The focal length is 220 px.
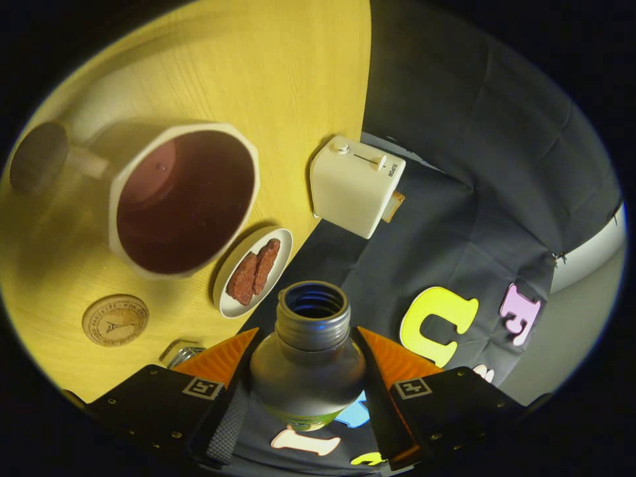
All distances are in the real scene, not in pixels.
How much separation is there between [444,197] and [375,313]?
65.1 centimetres

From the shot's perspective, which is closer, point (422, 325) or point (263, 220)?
point (263, 220)

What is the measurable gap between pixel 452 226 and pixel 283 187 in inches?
29.13

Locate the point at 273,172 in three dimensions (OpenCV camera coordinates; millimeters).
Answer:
(-72, -126, 339)

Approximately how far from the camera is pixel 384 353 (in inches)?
4.03

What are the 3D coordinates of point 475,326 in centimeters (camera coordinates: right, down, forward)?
(63.8, 39.2, 63.1)

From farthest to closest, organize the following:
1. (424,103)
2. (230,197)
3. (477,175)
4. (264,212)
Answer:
(477,175) > (424,103) > (264,212) > (230,197)

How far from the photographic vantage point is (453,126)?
59.3 cm

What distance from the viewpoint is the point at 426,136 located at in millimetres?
727

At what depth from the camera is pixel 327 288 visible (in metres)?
0.100

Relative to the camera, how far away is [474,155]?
0.649 m

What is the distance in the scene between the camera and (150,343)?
0.673ft

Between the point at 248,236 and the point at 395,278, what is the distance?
21.24 inches

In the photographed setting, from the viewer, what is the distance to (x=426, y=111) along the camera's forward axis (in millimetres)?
607

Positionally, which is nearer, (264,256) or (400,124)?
(264,256)

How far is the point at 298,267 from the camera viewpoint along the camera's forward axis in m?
0.698

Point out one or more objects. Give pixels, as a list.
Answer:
- pale wooden table [252,73]

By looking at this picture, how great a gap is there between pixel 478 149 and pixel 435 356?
916 millimetres
